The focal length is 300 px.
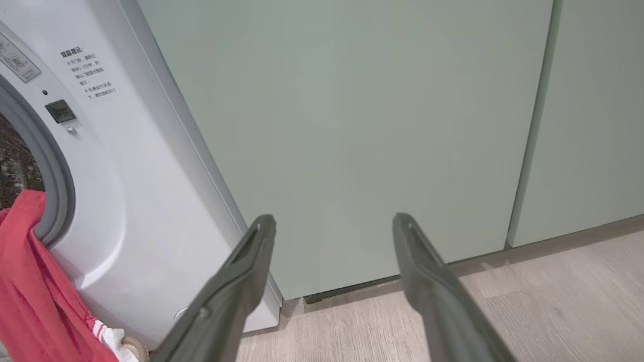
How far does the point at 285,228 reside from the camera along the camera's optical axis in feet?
1.472

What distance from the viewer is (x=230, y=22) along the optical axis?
299 mm

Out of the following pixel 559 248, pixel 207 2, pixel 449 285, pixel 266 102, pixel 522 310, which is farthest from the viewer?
pixel 559 248

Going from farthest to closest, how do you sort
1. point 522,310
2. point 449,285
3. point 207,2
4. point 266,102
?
point 522,310 > point 266,102 > point 207,2 > point 449,285

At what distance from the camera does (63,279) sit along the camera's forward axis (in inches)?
17.22

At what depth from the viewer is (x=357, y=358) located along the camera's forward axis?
20.23 inches

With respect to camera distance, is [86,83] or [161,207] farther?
[161,207]

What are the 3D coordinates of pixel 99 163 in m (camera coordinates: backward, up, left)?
(-0.369, 0.022, 0.272)

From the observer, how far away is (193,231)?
1.366 ft

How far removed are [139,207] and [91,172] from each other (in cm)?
7.0

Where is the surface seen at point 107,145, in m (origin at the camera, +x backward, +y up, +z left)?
(-0.339, 0.039, 0.241)

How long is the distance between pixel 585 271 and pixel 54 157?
89.4 centimetres

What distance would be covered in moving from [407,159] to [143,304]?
0.489 meters

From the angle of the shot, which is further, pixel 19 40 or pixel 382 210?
pixel 382 210

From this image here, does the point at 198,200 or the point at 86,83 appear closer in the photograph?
the point at 86,83

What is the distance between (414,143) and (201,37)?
273 millimetres

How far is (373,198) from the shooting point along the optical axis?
17.11 inches

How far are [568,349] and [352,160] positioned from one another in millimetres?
478

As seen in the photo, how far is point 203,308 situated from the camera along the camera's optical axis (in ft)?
0.229

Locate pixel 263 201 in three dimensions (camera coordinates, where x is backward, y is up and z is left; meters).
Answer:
(-0.417, -0.029, 0.081)

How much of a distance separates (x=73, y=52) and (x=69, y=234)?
0.276 meters

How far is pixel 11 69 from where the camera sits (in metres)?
0.306

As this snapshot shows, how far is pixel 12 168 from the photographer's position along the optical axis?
0.484 m
